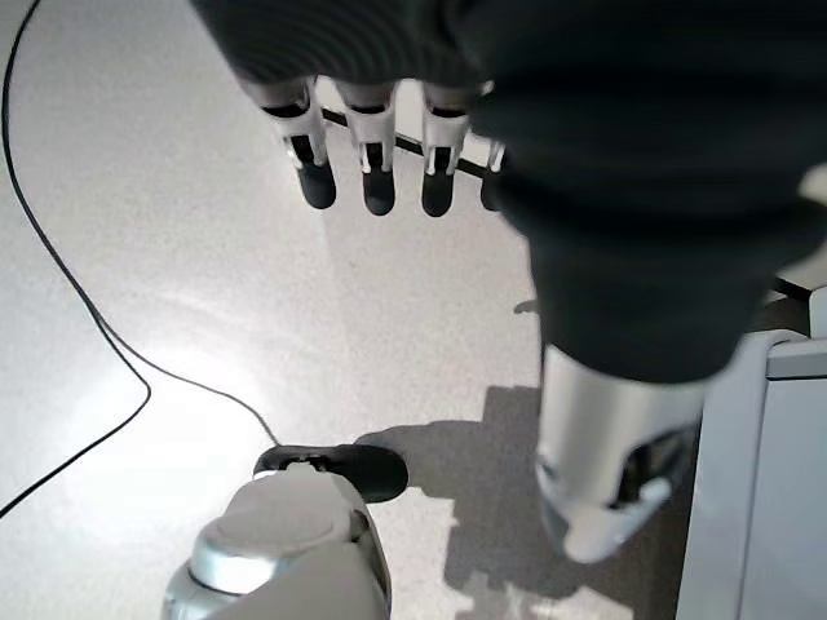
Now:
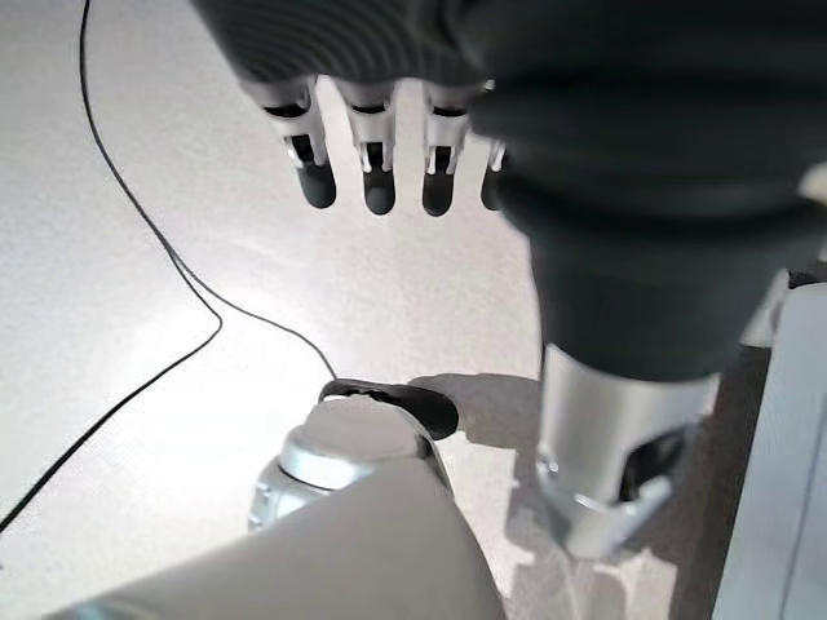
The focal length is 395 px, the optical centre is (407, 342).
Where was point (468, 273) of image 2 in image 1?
[416, 324]
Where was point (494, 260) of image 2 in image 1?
[441, 311]
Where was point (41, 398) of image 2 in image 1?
out of view
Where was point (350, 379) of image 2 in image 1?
[290, 444]
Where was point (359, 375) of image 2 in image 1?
[301, 437]
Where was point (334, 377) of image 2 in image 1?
[273, 443]
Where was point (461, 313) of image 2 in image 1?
[410, 365]
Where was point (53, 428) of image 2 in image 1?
out of view
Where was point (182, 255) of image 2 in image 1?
[106, 312]
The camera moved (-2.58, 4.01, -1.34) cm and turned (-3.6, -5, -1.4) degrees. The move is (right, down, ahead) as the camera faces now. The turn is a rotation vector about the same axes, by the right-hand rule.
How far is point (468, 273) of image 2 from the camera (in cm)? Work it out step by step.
In image 1: (416, 324)
Lens distortion: small
With the camera's turn undone = (416, 324) rotated by (3.6, 5, 1.4) degrees = (452, 299)
Disparity in y = 299 - 273 = 26 px
Pixels from centre = 299 - 342 = -43 px
Depth = (focal length × move down - pixels from centre × move ahead) / disparity = (395 × 4.01 - (-43) × (-1.34)) / 26 = (1583.95 - 57.62) / 26 = 1526.33 / 26 = 58.7 cm
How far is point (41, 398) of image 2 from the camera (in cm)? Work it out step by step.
In image 1: out of view, so can't triangulate
Depth by eye ≈ 54.5 cm
